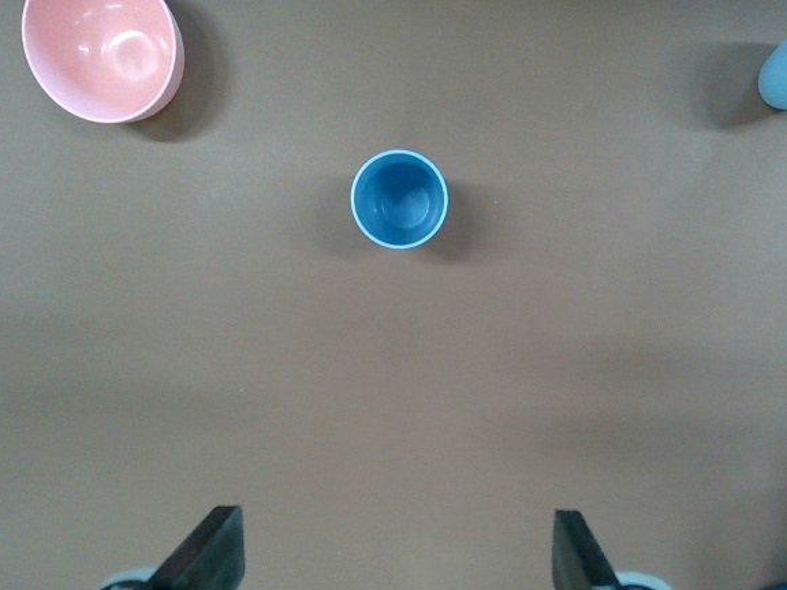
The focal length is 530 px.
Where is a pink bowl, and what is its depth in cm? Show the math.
Location: (108, 58)
Edge pixels: (28, 61), (183, 61)
Apparent span = 183 - 28 = 155 px
True span ≈ 13.4 cm
Depth = focal length * true span / apparent span = 530 * 13.4 / 155 = 45.8 cm
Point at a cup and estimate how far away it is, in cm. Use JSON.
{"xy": [399, 198], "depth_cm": 52.9}
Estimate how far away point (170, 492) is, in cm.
60.5
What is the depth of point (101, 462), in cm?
60.0
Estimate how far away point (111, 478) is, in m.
0.604
